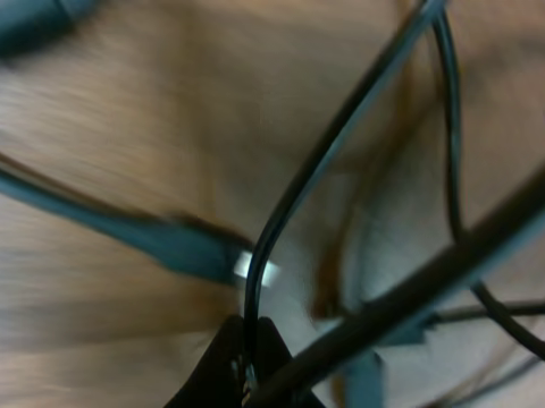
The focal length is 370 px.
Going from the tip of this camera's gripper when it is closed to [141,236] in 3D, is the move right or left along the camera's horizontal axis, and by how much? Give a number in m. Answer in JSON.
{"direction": "left", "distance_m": 0.025}

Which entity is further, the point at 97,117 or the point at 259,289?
the point at 259,289

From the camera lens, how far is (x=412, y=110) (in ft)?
0.347

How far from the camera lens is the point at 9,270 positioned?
7.5 centimetres

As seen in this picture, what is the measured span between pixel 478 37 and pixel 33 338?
0.141 metres

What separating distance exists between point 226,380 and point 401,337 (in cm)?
9.5

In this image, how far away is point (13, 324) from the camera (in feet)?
0.260

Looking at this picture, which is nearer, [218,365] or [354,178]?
[218,365]

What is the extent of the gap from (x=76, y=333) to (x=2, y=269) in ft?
0.076

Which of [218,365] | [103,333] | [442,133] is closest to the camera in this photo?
[218,365]

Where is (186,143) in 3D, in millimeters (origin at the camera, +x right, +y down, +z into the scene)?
(-19, -14, 83)

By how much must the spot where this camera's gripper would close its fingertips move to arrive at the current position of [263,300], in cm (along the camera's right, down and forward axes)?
(0.4, -0.6, 1.0)

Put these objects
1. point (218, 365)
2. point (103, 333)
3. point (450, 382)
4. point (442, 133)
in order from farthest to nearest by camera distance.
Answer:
point (450, 382), point (442, 133), point (103, 333), point (218, 365)

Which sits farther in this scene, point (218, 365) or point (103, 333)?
point (103, 333)

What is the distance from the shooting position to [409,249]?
12.3cm

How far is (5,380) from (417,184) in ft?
0.399

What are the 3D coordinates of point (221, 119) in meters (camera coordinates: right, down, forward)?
(-0.012, -0.019, 0.084)

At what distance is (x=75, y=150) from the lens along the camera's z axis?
74 millimetres

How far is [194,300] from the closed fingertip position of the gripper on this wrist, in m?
0.017

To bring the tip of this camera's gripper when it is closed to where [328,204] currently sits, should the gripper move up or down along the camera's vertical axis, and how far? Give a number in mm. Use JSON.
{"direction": "up", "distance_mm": 34}

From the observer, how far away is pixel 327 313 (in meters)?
0.117

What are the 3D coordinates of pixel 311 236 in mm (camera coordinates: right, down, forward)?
(11, 9, 105)

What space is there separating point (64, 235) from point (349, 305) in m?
0.086

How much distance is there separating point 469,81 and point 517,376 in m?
0.153

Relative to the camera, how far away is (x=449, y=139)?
0.378 ft

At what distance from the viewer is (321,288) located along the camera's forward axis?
11.3 cm

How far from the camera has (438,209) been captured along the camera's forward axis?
0.404 feet
